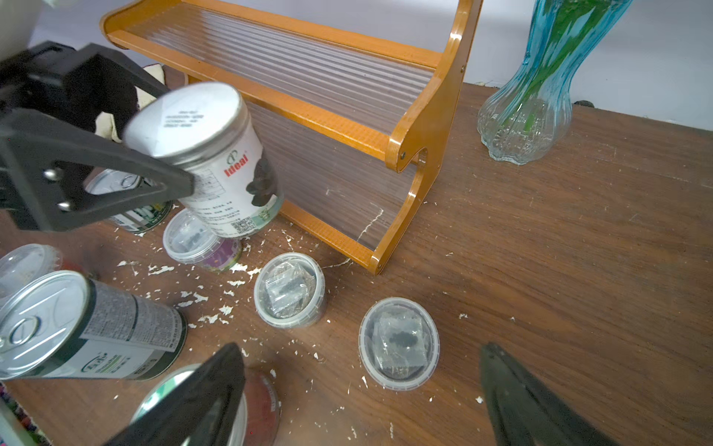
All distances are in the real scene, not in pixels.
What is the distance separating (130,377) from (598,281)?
1.676ft

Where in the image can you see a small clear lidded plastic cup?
(190, 240)

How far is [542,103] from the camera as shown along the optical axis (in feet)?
1.04

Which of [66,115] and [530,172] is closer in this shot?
[66,115]

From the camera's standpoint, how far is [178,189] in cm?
17.0

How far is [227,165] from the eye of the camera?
0.18m

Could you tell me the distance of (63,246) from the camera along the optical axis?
0.38 metres

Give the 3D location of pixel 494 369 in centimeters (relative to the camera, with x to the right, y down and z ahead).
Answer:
(4.7, 5.0, 8.7)

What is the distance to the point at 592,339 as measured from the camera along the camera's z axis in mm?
259

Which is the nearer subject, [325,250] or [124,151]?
[124,151]

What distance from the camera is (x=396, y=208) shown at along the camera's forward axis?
354 millimetres

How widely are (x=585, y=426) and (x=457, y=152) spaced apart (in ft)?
1.28

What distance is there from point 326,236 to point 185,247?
0.16 meters

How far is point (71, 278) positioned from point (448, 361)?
0.35 meters

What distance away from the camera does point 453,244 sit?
0.33 metres

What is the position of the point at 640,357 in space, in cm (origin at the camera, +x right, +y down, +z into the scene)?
(28.1, 13.1, 24.8)

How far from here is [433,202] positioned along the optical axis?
0.36m

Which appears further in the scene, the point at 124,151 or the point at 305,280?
the point at 305,280
